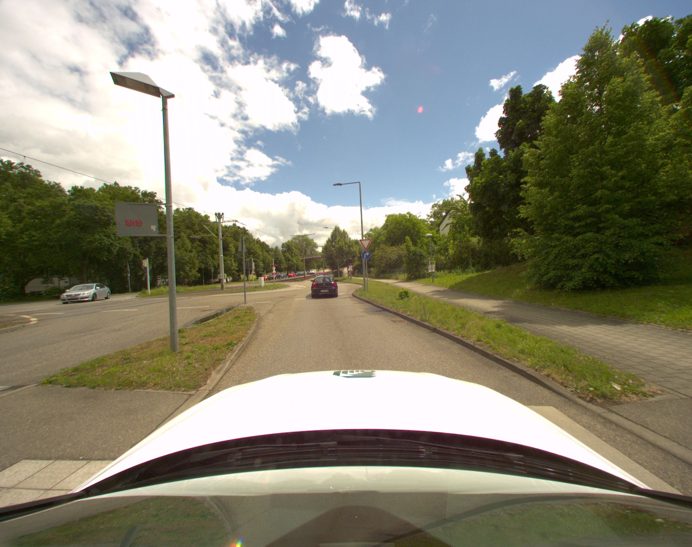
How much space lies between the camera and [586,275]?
8169 mm

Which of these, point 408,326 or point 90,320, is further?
point 90,320

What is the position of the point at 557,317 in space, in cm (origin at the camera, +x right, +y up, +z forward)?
(538, -117, 672)

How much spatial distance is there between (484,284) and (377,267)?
28.9 m

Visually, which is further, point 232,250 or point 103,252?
point 232,250

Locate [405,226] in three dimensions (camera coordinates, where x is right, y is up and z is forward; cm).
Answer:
(865, 715, 4124)

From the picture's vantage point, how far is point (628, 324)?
563 cm

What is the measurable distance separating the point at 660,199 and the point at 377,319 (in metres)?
9.00

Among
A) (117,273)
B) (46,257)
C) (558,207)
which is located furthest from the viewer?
(117,273)

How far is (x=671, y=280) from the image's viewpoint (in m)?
8.07

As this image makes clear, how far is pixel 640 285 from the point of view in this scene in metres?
7.87

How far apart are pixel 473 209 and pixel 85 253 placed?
45.7 m

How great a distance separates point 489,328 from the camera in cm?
565

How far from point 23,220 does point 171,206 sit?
44.0 metres

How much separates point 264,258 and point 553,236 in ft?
222

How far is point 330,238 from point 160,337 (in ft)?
137

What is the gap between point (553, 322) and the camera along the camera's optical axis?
6.23 metres

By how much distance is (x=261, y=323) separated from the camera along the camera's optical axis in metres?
8.38

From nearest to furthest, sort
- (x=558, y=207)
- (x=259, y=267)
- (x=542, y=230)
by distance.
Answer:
(x=558, y=207)
(x=542, y=230)
(x=259, y=267)

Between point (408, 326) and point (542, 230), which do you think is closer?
point (408, 326)

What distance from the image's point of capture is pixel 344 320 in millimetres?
8455

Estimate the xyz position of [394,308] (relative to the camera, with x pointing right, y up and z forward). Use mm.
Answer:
(1675, -1390, 9864)

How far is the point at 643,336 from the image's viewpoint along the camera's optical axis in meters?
4.79
